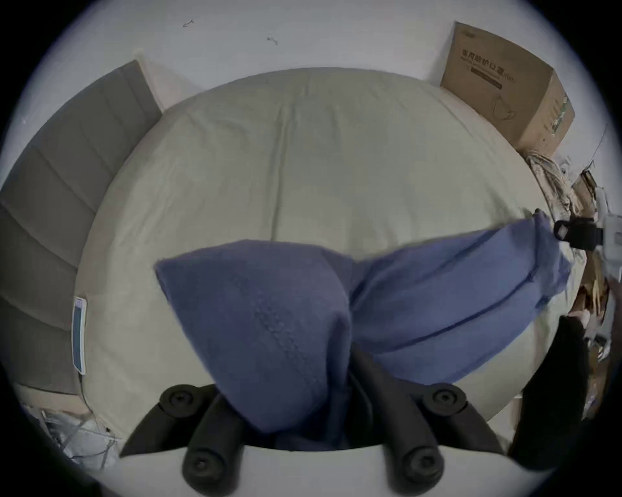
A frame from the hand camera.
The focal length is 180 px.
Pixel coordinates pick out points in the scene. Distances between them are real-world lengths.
Pixel (425, 217) lies at a distance from pixel (240, 94) of about 53 centimetres.
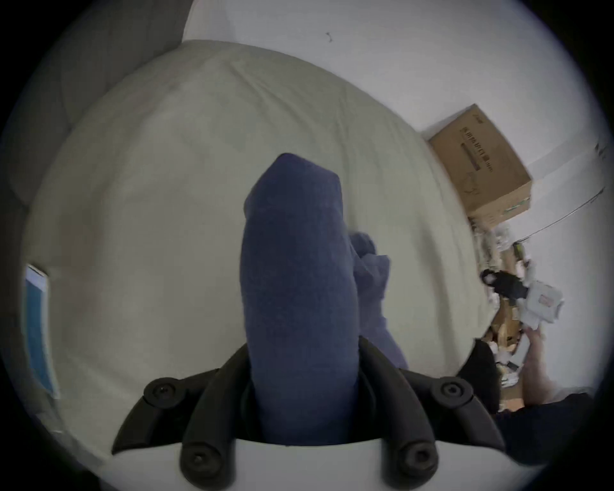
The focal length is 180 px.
Pixel (345, 127) lies at a distance from pixel (380, 222) of about 26 centimetres.
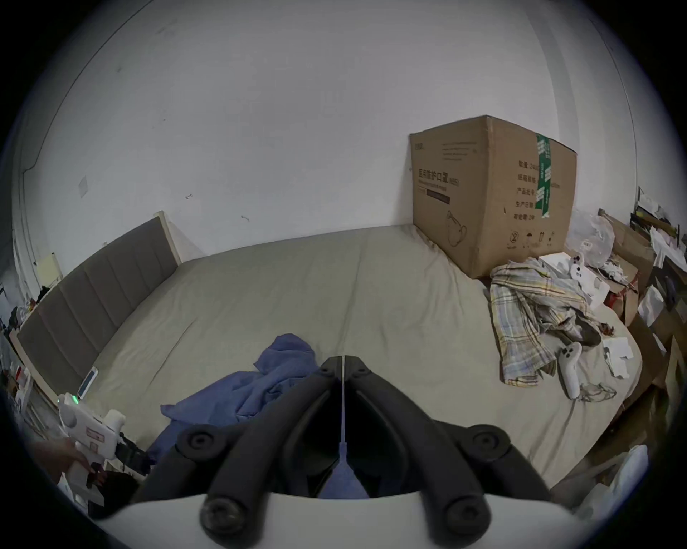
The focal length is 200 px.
Pixel (337, 296) lies at a distance from pixel (321, 152) of about 74 centimetres.
